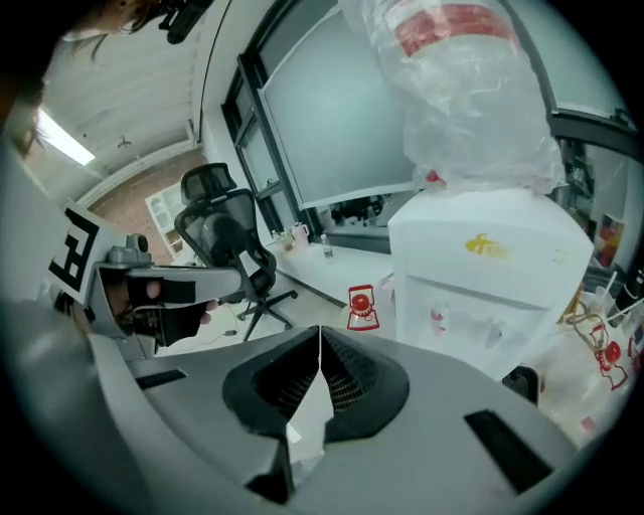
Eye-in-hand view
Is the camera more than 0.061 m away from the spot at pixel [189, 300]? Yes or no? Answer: yes
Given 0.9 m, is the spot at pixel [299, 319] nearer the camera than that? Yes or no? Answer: no
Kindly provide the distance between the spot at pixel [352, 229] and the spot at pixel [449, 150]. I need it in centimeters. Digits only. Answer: 114.7
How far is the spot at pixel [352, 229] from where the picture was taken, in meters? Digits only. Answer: 1.285
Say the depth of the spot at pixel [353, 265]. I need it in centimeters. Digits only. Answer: 97.7
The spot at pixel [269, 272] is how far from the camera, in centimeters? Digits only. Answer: 103.5
